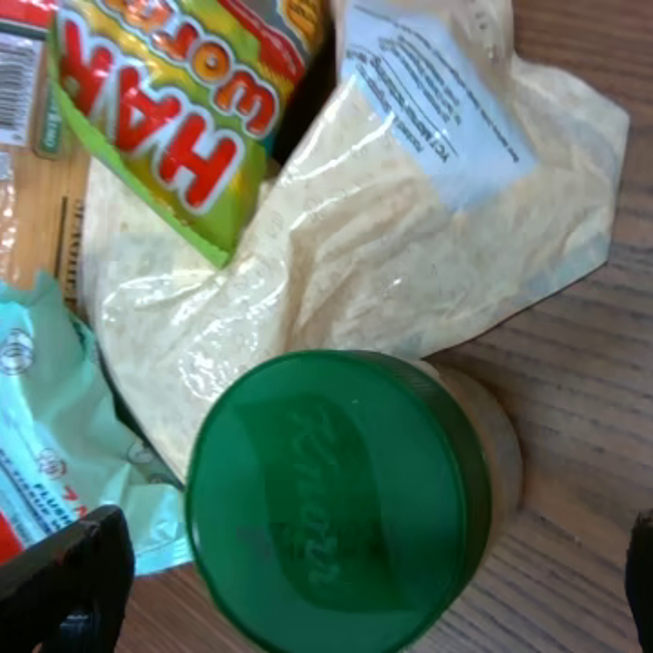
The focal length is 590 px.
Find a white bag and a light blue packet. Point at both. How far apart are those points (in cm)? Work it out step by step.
White bag: at (436, 216), depth ≈ 16.8 cm
Light blue packet: at (57, 459), depth ≈ 18.3 cm
Difference across the image ≈ 13.8 cm
Depth difference = 18.3 − 16.8 = 1.5 cm
Straight-line distance = √(difference across the image² + depth difference²) = √(13.8² + 1.5²) = 13.9 cm
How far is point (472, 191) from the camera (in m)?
0.165
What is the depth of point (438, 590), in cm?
11.2
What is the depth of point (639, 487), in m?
0.177
